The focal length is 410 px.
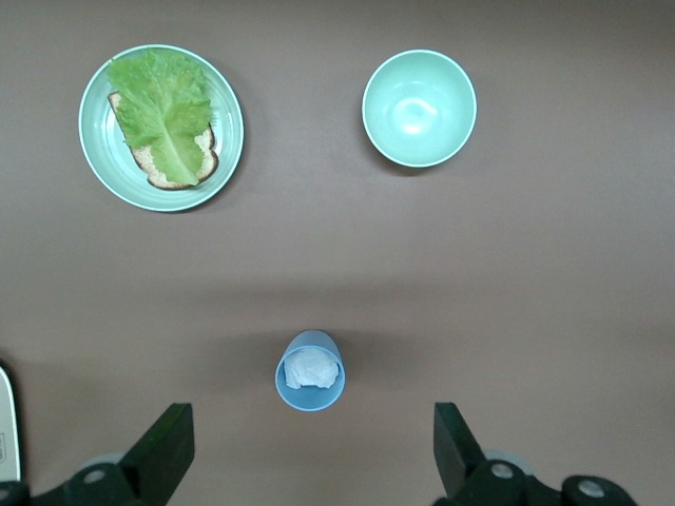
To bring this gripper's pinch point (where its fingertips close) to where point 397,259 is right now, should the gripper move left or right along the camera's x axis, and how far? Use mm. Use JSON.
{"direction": "right", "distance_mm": 86}

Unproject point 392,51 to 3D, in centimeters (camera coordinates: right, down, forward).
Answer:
(6.6, -26.3, 51.8)

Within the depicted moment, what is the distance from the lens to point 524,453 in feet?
1.952

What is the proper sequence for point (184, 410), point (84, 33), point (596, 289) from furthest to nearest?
point (596, 289) > point (84, 33) > point (184, 410)

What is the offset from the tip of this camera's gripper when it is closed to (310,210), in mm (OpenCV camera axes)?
(-30, -125, 376)

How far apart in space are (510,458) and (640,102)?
1.717 ft

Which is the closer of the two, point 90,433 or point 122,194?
point 122,194

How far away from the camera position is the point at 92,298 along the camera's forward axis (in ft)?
1.793

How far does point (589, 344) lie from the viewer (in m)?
0.576

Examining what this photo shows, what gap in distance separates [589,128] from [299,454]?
1.973 ft

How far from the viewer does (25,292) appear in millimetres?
543

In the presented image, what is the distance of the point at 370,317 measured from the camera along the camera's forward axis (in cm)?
56.2

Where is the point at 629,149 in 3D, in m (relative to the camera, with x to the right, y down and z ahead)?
(0.387, -0.146, 0.543)

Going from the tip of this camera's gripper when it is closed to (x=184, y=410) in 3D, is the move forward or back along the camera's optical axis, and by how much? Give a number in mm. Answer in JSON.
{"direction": "back", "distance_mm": 20}

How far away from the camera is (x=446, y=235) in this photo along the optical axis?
55.0cm

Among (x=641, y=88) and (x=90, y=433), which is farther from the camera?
(x=90, y=433)

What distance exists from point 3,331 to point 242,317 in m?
0.322

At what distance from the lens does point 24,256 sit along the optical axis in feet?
1.760

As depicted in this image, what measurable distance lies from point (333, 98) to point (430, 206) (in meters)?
0.188

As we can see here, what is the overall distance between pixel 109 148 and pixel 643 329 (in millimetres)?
765

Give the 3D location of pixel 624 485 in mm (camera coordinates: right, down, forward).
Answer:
(424, 341, 607)

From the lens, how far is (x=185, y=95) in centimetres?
48.8

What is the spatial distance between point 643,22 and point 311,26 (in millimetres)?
427

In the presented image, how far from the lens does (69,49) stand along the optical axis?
1.661ft

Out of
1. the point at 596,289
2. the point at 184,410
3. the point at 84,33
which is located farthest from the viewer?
the point at 596,289

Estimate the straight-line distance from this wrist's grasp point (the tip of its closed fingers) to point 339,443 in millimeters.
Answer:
467

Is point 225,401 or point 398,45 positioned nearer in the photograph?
point 398,45
